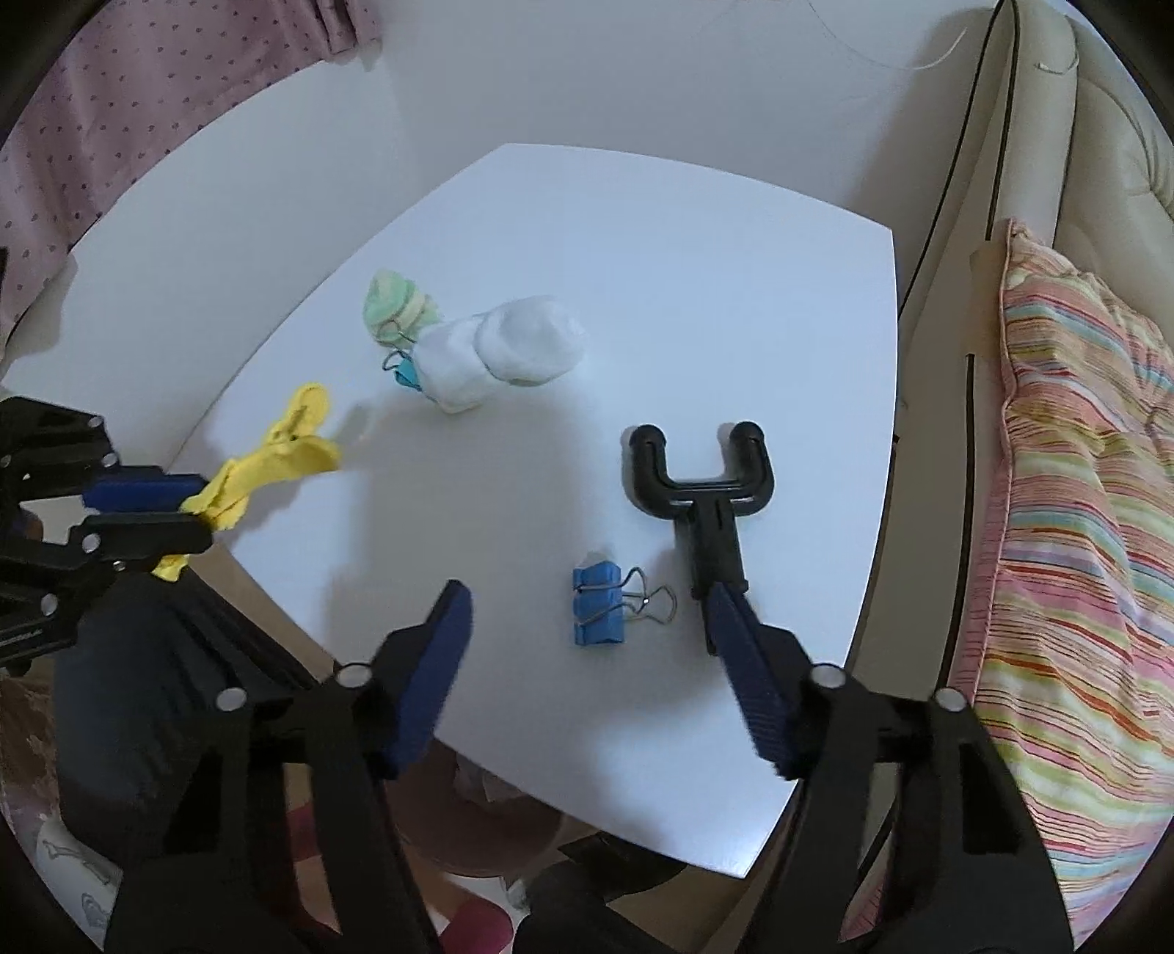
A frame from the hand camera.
1. How wide should I open the fingers to get around the white tissue wad at pixel 507,353? Say it as you would aloud.
four centimetres
2. nearer the camera? the white tissue wad at pixel 507,353 or the teal binder clip at pixel 408,375
the white tissue wad
3. Could you estimate how far the blue binder clip at pixel 599,613 is from the camera? Say it as you would aloud.
thirteen centimetres
